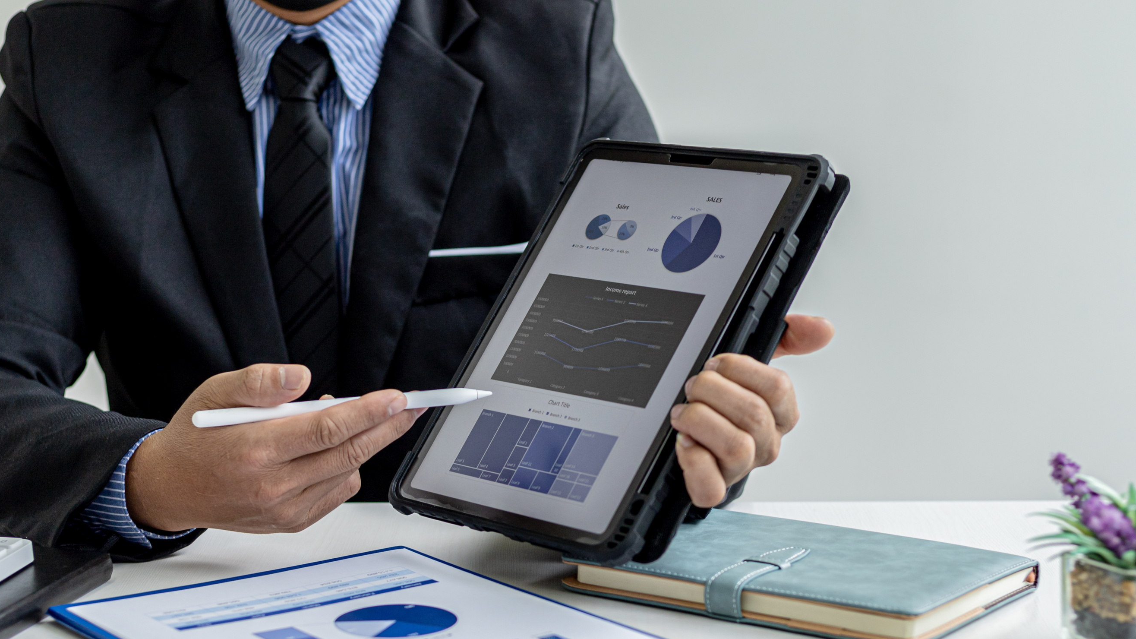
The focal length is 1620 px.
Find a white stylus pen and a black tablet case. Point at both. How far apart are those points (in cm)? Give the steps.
White stylus pen: at (328, 403), depth ~ 95.6 cm
Black tablet case: at (737, 335), depth ~ 90.7 cm
Offset across the image ~ 23.9 cm
Depth offset = 95.6 - 90.7 = 4.9 cm
Distance = sqrt(offset across the image**2 + depth offset**2) = sqrt(23.9**2 + 4.9**2) = 24.4 cm
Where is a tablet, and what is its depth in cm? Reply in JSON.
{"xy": [616, 343], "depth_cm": 95.2}
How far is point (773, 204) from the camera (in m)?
0.921
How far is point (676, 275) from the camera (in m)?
0.943
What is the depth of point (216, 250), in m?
1.296
